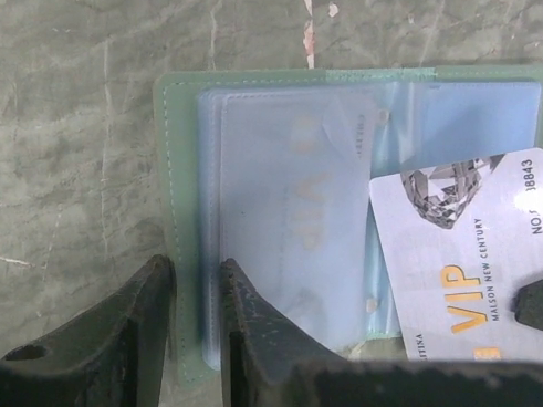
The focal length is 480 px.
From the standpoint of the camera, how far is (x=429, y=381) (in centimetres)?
3.4

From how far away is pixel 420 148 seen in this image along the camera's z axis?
0.18 m

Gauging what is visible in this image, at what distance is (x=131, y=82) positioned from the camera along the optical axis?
0.457 ft

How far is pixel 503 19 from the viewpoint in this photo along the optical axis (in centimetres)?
19.0

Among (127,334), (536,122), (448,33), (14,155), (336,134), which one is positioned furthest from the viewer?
(536,122)

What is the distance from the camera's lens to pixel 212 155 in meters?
0.15

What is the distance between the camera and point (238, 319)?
93mm

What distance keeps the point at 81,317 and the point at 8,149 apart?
2.60 inches

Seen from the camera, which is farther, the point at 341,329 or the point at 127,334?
the point at 341,329

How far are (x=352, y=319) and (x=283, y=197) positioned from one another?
0.06m

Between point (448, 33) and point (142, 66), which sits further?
point (448, 33)

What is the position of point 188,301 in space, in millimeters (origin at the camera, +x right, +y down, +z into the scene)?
(-28, 32, 156)

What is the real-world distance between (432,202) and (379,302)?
43 mm

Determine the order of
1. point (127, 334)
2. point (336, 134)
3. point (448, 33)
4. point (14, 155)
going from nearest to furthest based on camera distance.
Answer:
point (127, 334) < point (14, 155) < point (336, 134) < point (448, 33)

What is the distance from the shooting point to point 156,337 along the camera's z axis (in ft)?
0.38

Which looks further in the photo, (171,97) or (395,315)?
(395,315)

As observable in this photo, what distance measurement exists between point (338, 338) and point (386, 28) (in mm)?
111

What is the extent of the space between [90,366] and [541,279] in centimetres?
15.3

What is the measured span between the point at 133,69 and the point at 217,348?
3.69 inches

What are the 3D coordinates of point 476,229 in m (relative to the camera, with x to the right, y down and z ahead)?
(0.067, 0.009, 0.167)

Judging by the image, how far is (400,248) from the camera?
0.578ft

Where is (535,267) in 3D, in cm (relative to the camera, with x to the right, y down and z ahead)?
(8.6, 2.1, 16.6)

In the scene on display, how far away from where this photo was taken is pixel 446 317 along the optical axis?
7.08 inches
